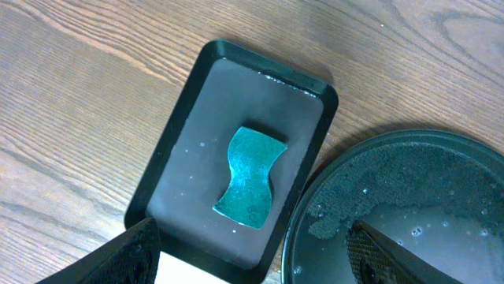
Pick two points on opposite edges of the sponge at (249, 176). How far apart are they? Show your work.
Real size ≈ 11.4 cm
Edge pixels: (237, 221), (261, 133)
Apparent size = √((261 - 237)² + (221 - 133)²) = 91 px
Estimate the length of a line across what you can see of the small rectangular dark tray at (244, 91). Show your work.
Real size ≈ 27.7 cm
Edge pixels: (187, 262), (277, 62)
Apparent size = √((277 - 187)² + (262 - 62)²) = 219 px
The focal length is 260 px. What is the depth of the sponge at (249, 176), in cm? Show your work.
Depth = focal length · real size / apparent size = 260 · 11.4 / 91 = 32.6 cm
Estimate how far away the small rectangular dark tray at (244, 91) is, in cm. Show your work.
Depth = focal length · real size / apparent size = 260 · 27.7 / 219 = 32.9 cm
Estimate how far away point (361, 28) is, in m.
0.37
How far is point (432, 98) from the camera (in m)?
0.36
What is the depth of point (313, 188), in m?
0.34
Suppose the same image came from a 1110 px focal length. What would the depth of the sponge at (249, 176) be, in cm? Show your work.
Depth = focal length · real size / apparent size = 1110 · 11.4 / 91 = 139.1 cm
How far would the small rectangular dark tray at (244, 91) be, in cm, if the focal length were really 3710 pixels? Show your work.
Depth = focal length · real size / apparent size = 3710 · 27.7 / 219 = 469.3 cm
